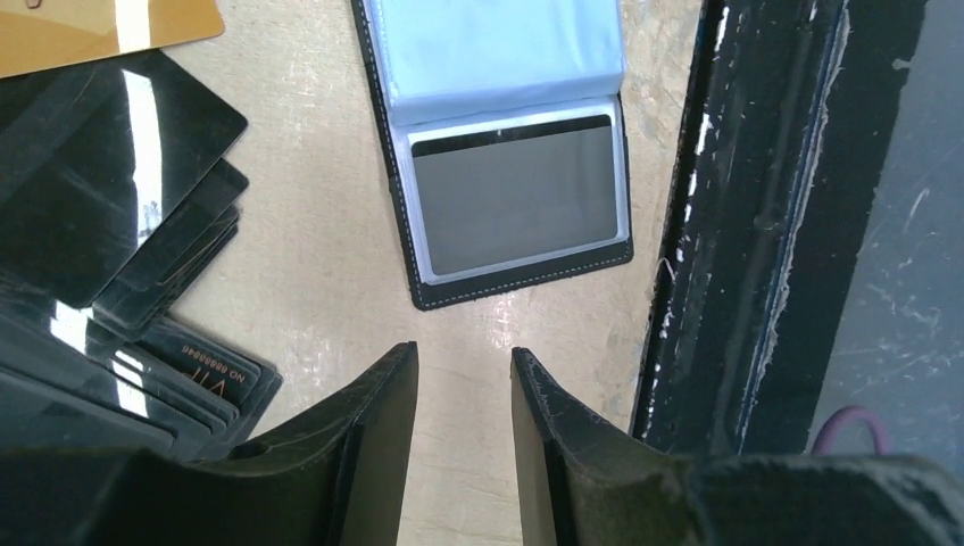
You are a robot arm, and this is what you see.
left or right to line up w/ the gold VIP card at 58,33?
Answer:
left
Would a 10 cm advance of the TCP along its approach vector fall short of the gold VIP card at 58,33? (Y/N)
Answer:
N
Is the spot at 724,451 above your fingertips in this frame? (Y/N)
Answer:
N
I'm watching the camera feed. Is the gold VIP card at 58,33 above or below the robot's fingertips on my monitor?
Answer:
above
